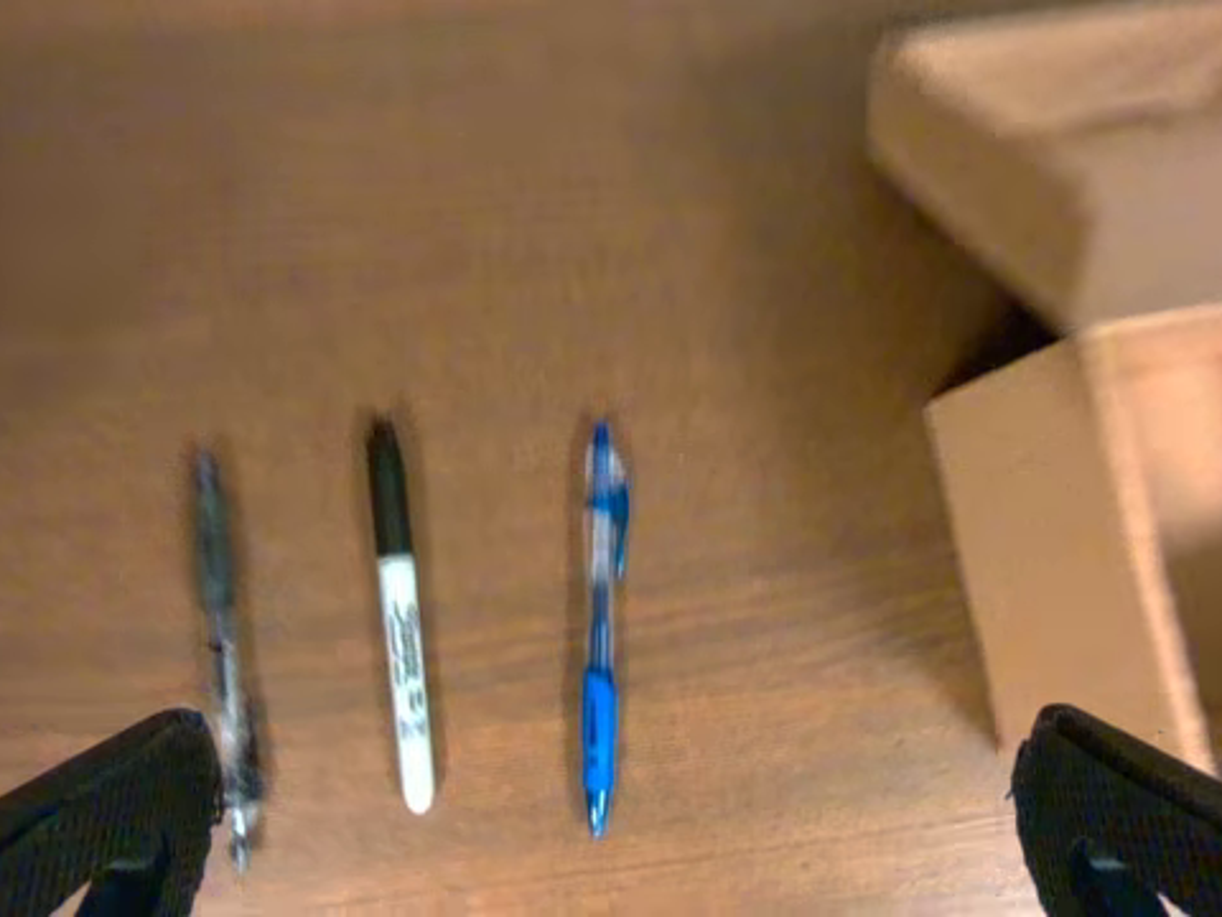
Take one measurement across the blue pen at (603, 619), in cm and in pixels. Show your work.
Real span: about 14.4 cm
Endpoints: (599, 836), (608, 424)
Span in the image = sqrt((608 - 599)^2 + (836 - 424)^2) = 412 px
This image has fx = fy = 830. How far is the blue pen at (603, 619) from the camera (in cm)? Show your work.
Depth = focal length * real span / span in the image = 830 * 14.4 / 412 = 29.0 cm
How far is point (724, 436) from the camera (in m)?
0.309
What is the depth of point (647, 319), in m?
0.313
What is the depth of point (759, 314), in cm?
31.6
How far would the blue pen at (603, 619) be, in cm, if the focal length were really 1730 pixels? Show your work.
Depth = focal length * real span / span in the image = 1730 * 14.4 / 412 = 60.5 cm
